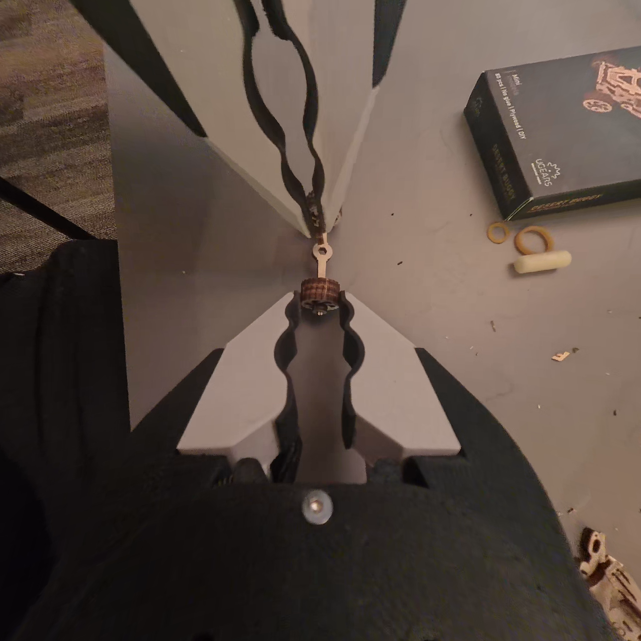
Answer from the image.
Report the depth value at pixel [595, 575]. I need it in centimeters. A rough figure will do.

12 cm

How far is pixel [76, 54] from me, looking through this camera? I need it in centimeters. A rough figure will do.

116 cm

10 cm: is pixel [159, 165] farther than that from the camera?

Yes

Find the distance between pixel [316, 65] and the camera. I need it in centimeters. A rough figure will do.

8 cm

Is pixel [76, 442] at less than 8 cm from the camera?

No

